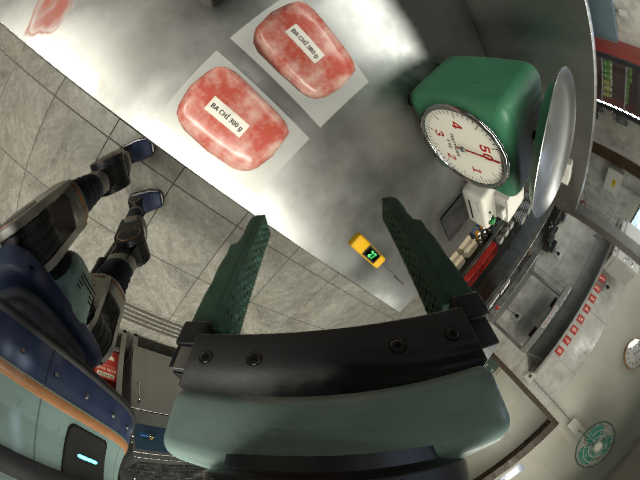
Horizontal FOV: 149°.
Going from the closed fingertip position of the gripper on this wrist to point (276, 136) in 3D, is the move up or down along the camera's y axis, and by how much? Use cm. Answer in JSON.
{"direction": "up", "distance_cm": 12.0}

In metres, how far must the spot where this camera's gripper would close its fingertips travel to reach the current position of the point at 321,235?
0.282

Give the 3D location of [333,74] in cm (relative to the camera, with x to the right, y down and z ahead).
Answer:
(1.8, -22.7, 27.7)

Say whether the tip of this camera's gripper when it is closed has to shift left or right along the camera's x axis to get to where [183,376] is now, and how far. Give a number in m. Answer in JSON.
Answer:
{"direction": "left", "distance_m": 0.041}

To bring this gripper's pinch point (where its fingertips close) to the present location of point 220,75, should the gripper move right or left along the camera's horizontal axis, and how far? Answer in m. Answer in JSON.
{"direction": "left", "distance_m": 0.121}

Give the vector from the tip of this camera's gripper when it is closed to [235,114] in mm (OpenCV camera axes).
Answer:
(-107, -137, 89)

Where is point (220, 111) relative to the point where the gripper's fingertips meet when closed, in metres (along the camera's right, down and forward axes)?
(-0.123, -0.138, 0.079)

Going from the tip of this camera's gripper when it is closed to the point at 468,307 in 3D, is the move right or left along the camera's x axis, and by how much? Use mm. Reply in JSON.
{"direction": "right", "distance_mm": 47}

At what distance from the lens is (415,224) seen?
4.80 inches

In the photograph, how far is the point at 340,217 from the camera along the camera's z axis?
446 mm

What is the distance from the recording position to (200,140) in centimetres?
25.8

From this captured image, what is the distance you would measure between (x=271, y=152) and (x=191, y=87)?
139 mm

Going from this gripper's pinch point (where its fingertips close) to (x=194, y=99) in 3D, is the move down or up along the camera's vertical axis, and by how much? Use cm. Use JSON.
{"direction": "up", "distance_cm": 15.0}

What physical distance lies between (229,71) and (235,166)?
12.6 centimetres

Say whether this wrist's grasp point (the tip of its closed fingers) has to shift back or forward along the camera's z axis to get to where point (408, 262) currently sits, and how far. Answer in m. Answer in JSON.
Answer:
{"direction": "back", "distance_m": 0.053}

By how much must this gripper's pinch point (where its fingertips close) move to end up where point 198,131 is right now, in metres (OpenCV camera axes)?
(-0.151, -0.116, 0.081)

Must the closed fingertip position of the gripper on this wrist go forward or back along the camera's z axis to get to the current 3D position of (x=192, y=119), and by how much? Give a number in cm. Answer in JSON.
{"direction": "forward", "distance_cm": 7.0}

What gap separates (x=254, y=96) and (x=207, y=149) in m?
0.089

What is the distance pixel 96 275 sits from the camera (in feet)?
1.373

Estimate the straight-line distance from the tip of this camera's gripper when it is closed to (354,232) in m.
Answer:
0.320
